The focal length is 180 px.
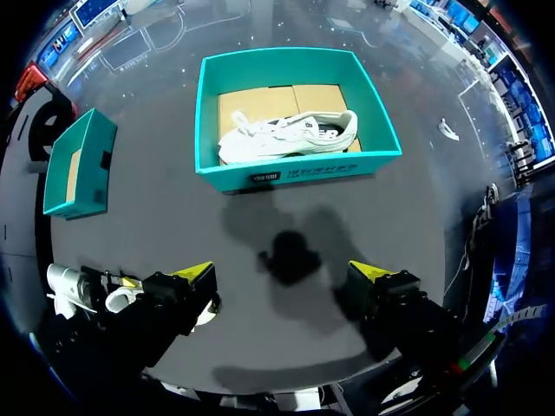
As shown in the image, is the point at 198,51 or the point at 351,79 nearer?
the point at 351,79

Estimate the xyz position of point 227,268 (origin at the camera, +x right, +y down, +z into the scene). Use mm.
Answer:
(-119, 151, 374)

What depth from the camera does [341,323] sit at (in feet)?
1.184

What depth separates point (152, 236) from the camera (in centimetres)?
37.3

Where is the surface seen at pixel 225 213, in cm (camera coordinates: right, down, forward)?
(-12.5, 3.1, 39.3)

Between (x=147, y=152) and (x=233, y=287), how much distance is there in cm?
42.6

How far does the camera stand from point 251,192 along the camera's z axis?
0.403 metres

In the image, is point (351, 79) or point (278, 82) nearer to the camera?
point (351, 79)

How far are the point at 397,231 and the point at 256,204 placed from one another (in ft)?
1.196

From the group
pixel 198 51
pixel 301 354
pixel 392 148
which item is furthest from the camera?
pixel 198 51

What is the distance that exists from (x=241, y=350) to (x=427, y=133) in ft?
2.899

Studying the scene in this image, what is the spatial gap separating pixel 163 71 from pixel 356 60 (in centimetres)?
65.6

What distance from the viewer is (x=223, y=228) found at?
38.8 centimetres

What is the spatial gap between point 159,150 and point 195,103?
168mm

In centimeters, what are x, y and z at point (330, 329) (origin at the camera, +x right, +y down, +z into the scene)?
(12.1, 31.9, 35.7)

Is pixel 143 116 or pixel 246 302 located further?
pixel 143 116

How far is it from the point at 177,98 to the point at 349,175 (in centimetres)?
54.3

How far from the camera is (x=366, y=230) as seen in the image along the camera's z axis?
1.321 ft

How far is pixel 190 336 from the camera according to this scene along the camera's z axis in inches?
13.15

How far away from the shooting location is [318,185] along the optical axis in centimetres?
41.4

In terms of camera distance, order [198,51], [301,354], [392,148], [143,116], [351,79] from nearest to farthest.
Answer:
[392,148] < [301,354] < [351,79] < [143,116] < [198,51]

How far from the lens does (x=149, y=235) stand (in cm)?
37.3

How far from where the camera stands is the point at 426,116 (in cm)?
48.4
